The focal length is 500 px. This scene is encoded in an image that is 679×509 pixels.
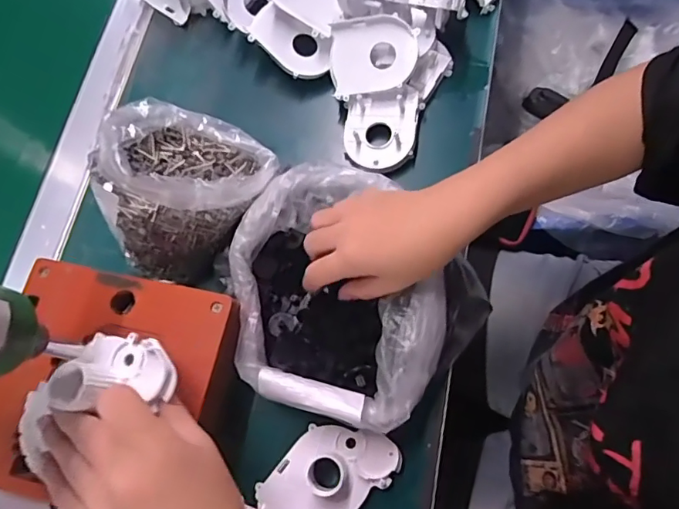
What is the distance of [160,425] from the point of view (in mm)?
282

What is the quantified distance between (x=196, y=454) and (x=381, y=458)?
0.484 feet

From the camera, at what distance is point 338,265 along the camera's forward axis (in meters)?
0.355

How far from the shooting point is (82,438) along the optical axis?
29.5 cm

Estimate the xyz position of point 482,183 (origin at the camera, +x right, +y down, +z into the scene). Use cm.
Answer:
(10.1, -5.0, 34.5)

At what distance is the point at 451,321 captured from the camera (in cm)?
38.3

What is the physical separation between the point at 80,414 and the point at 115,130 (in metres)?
0.193

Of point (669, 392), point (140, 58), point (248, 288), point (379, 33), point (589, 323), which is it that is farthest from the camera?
point (140, 58)

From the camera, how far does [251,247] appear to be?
38.9 cm

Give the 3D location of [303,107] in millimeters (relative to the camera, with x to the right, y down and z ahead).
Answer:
(-34, -143, 492)

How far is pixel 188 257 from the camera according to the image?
16.30 inches

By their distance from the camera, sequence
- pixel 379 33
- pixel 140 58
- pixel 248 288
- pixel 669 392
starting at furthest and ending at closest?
pixel 140 58
pixel 379 33
pixel 248 288
pixel 669 392

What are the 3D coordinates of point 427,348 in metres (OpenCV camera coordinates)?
(0.064, 0.068, 0.361)

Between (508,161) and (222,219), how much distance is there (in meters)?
0.219

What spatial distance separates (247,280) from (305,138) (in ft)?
0.540

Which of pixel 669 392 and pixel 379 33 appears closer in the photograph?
pixel 669 392

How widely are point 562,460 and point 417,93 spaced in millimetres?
334

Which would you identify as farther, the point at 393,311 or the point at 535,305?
the point at 535,305

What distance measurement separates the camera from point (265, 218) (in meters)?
0.389

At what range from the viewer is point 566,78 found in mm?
672

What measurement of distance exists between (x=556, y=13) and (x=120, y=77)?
1.868 ft

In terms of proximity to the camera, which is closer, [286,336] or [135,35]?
[286,336]

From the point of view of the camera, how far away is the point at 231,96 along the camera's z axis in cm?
51.0
